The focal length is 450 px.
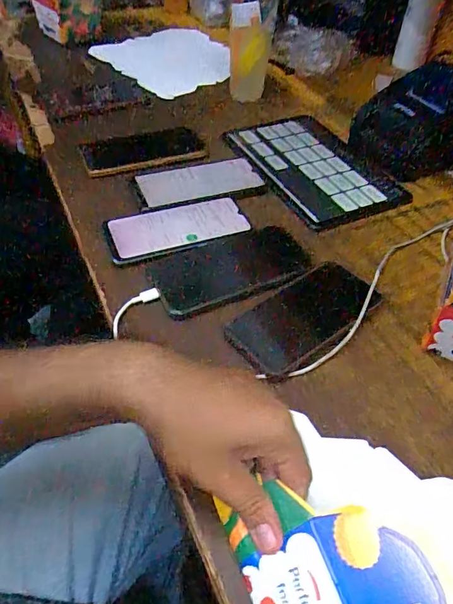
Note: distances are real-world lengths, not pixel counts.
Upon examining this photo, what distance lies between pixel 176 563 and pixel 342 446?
19.6cm

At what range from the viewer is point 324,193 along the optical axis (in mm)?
596

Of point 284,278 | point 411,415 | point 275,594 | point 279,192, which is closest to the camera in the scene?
point 275,594

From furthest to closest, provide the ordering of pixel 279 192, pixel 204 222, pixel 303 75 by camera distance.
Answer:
pixel 303 75
pixel 279 192
pixel 204 222

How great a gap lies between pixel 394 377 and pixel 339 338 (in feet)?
0.200

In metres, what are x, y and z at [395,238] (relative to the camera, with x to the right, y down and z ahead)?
(0.207, -0.078, 0.549)

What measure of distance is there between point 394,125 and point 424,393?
1.333 ft

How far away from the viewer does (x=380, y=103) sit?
65.2 cm

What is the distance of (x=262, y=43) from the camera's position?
750 mm

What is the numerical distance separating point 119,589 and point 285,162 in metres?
0.542

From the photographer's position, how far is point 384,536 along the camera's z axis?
27.5 centimetres

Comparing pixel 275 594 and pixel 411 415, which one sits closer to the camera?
pixel 275 594

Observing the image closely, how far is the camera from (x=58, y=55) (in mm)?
791

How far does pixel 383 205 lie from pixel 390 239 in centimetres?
6.7

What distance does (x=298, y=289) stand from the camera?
1.524 ft

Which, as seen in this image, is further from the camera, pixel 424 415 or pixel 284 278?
pixel 284 278

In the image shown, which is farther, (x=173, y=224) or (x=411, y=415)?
(x=173, y=224)

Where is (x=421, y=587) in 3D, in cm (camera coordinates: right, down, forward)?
(11.1, 16.2, 25.5)

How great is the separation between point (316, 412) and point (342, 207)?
0.991ft

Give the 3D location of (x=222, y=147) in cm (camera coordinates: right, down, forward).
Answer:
(-0.6, -22.7, 65.8)

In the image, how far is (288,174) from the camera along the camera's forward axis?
2.030ft

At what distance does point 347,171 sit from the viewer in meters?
0.621

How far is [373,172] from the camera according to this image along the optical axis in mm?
619
